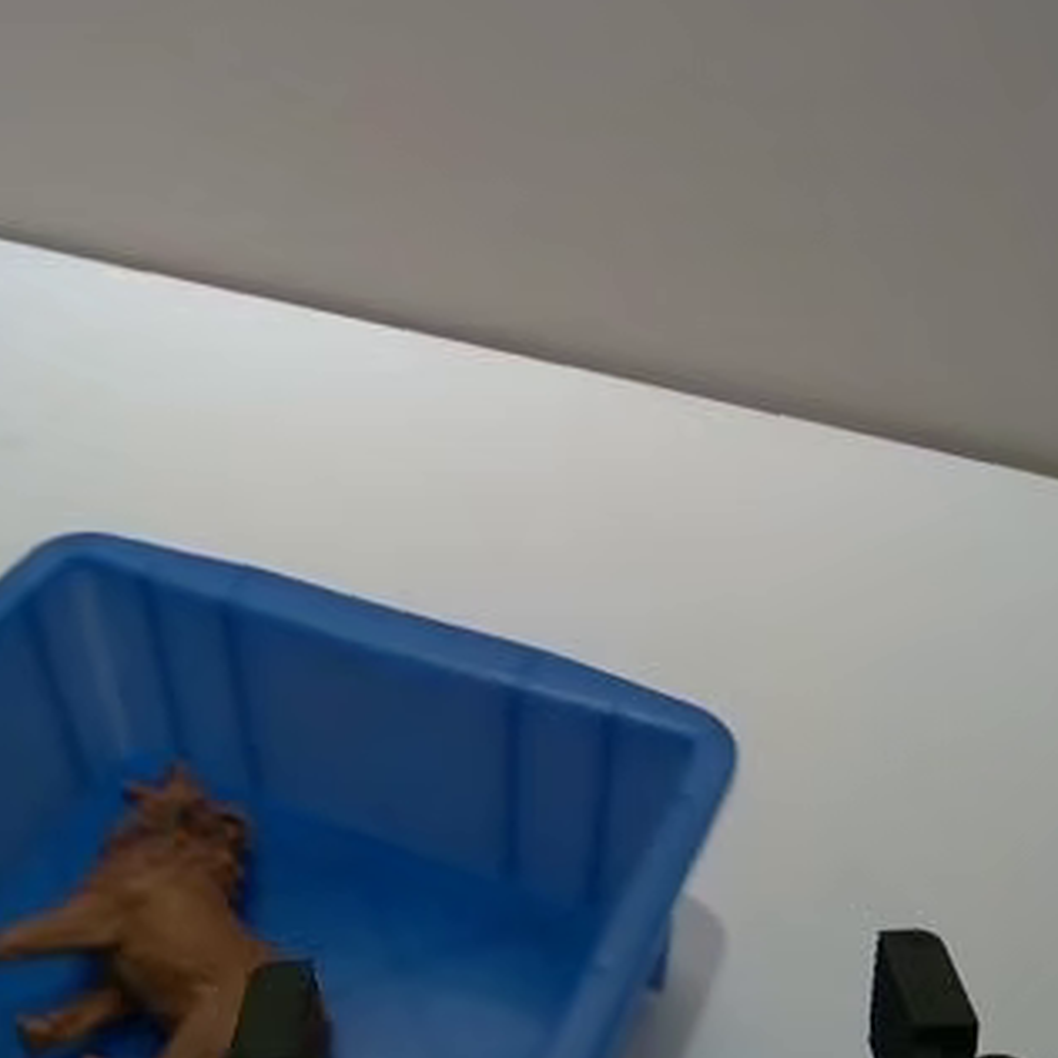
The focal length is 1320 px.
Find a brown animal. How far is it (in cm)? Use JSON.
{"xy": [152, 905], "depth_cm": 29.0}
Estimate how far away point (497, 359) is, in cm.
53.6
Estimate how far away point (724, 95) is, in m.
0.46
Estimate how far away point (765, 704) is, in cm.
39.7
